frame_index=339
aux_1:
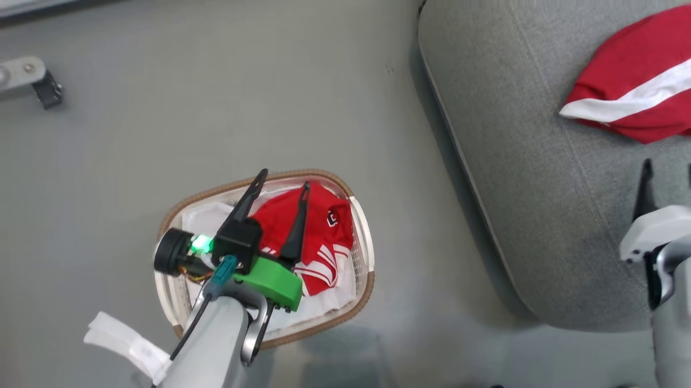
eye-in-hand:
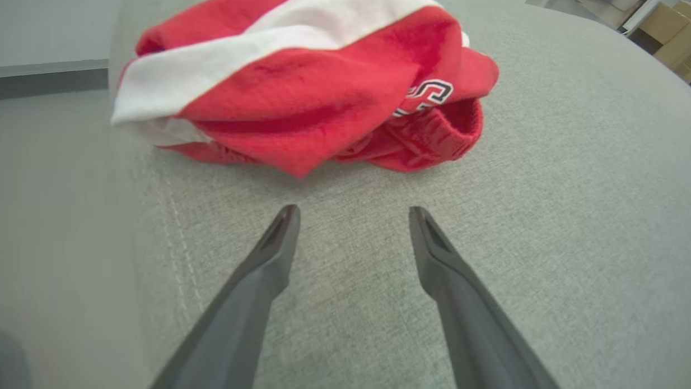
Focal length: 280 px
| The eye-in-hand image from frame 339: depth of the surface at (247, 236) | 13.4 cm. |
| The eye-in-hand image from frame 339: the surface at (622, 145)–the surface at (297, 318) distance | 28.1 cm. |
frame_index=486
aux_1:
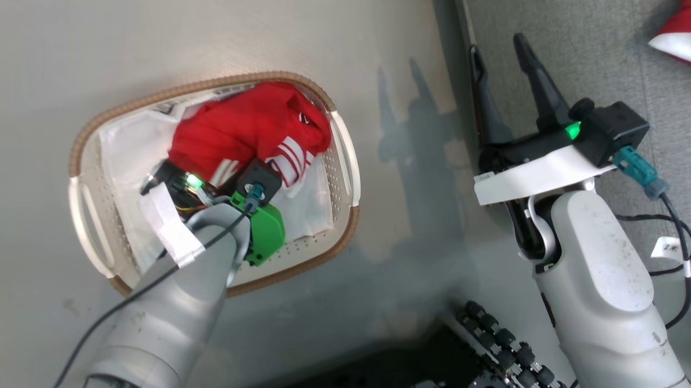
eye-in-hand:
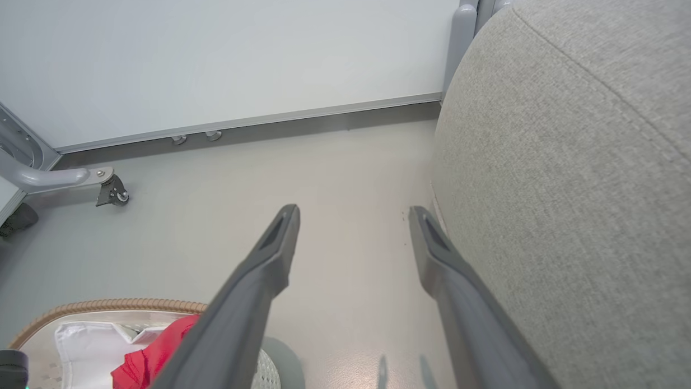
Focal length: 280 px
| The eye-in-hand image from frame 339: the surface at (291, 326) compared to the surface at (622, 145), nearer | The surface at (291, 326). |
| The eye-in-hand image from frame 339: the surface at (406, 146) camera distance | 14.2 cm. |
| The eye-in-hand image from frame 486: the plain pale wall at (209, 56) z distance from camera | 49.3 cm. |
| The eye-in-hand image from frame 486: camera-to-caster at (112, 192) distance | 56.1 cm. |
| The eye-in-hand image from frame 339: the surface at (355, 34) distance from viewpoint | 11.0 cm. |
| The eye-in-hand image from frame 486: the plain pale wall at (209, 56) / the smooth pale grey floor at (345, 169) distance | 32.8 cm. |
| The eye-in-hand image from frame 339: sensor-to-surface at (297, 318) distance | 11.8 cm. |
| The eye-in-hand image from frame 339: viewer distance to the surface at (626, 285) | 14.9 cm. |
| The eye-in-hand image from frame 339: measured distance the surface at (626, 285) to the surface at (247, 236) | 20.9 cm. |
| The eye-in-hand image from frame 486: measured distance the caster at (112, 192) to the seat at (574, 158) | 74.0 cm. |
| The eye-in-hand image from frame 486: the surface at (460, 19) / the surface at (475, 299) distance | 52.1 cm. |
